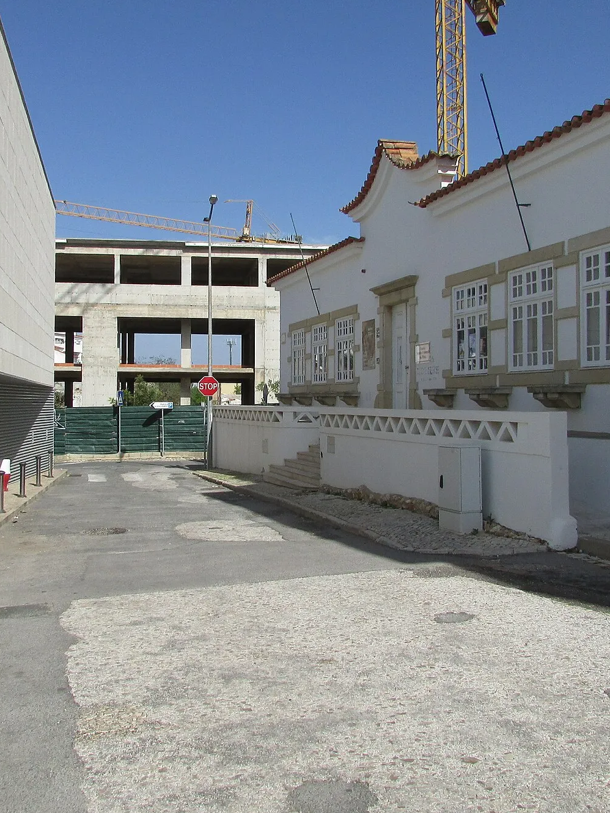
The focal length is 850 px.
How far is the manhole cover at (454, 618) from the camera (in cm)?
716.8
